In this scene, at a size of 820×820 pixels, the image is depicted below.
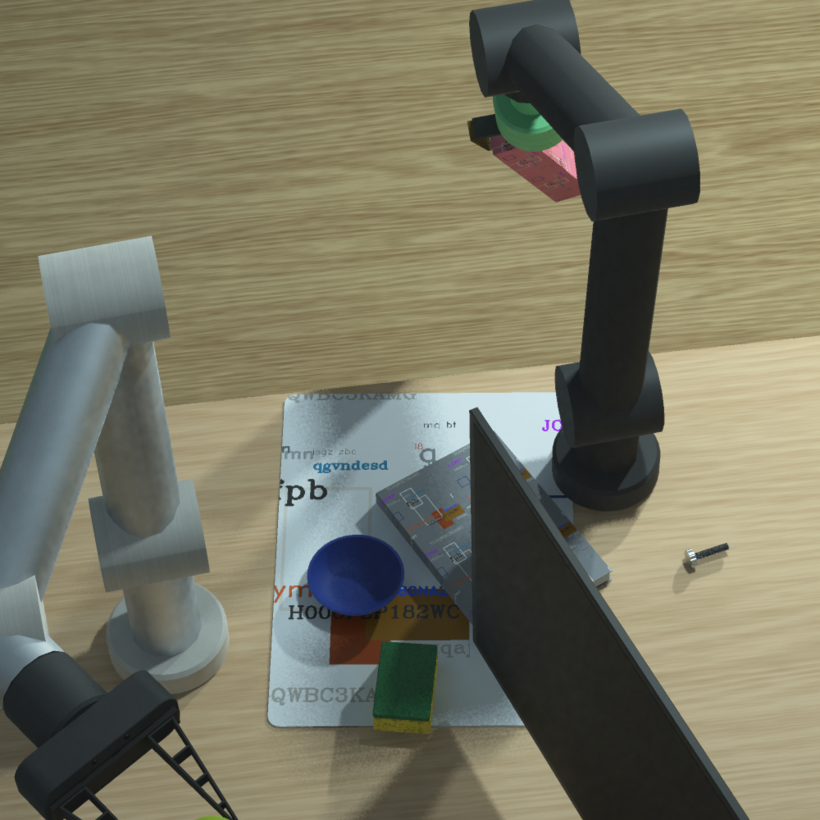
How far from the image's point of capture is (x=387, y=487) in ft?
8.947

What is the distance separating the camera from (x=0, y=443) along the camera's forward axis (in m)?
2.802

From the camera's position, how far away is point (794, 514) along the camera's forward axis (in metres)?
2.714

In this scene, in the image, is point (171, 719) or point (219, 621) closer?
point (171, 719)

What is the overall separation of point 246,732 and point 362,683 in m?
0.127

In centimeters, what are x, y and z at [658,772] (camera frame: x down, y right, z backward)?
(29.8, 20.5, -211.6)

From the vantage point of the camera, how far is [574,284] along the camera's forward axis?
12.948 ft

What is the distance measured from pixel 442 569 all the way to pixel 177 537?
1.115 feet

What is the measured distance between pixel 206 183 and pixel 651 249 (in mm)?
1817

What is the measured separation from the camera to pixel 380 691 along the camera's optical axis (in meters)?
2.555

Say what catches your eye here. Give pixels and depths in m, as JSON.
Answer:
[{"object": "bolt", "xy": [703, 553], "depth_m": 2.671}]

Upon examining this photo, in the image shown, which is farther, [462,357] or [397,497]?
[462,357]

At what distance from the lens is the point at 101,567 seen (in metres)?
2.434

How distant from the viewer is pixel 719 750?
8.336ft

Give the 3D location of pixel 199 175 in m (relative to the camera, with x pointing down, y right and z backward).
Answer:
(-0.375, -0.336, -4.111)

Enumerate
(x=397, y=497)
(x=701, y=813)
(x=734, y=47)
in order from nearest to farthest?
(x=701, y=813), (x=397, y=497), (x=734, y=47)

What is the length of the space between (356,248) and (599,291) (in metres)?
1.587

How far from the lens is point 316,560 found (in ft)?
8.749
